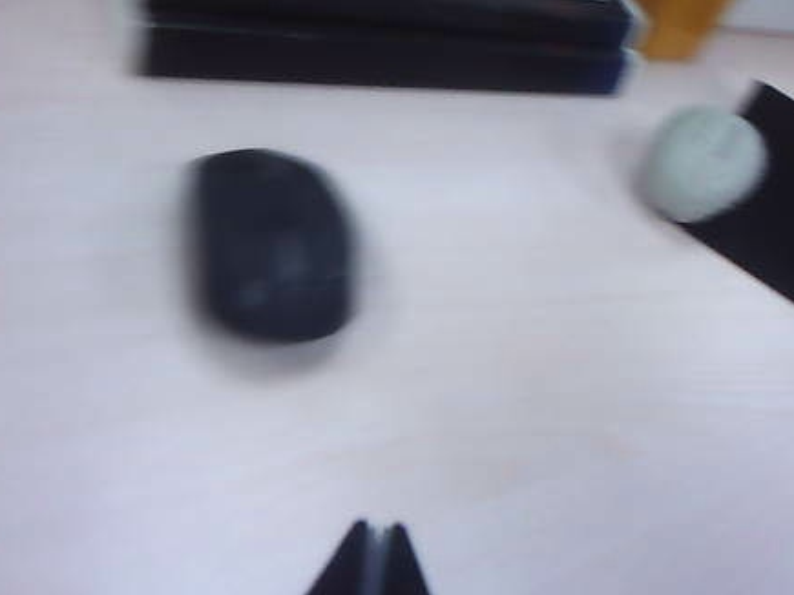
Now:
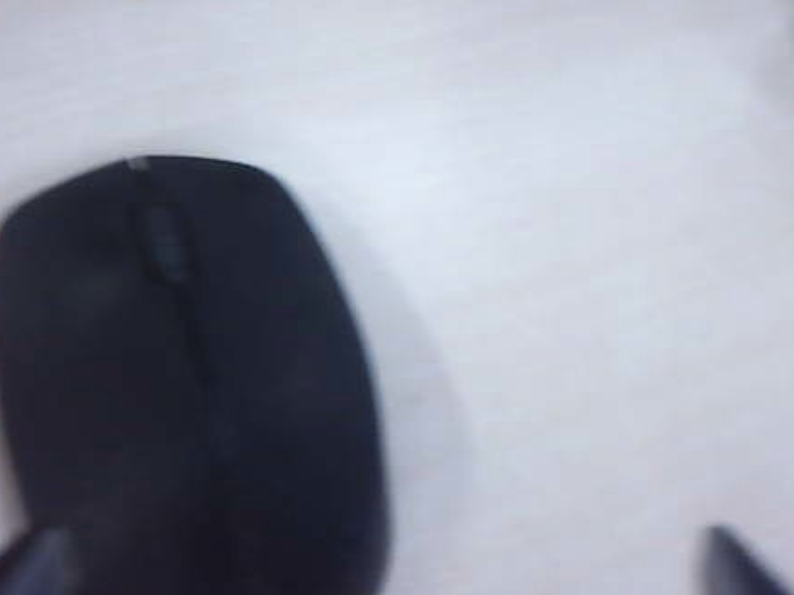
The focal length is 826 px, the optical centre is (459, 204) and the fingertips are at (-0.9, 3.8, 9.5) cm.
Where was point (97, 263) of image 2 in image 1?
[242, 171]
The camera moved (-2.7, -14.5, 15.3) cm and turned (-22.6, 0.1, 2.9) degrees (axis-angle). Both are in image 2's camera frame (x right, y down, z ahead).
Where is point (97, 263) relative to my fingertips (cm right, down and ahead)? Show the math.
Match in image 1: (242, 171)
Lens distortion: small
With the camera's turn undone = (242, 171) rotated by (22.6, -0.1, -2.9) degrees = (209, -166)
Parallax in y = -166 − 263 = -429 px
Pixels from centre = -166 − 204 = -370 px
Depth = (focal length × move down − pixels from centre × move ahead) ÷ parallax = (826 × (-14.5) − (-370) × 15.3) ÷ (-429) = (-11977 − (-5661)) ÷ (-429) = -6316 ÷ (-429) = 14.7 cm
Right of the camera = (x − centre x) × depth ÷ focal length = (97 − 459) × 14.7 ÷ 826 = -6.4 cm
Down from the camera = (y − centre y) × depth ÷ focal length = (263 − 204) × 14.7 ÷ 826 = 1.1 cm
Offset = (right, down, depth) − fingertips = (-6.4, 1.1, 14.7) − (-0.9, 3.8, 9.5) = (-5.5, -2.7, 5.2) cm
Between the fingers? no
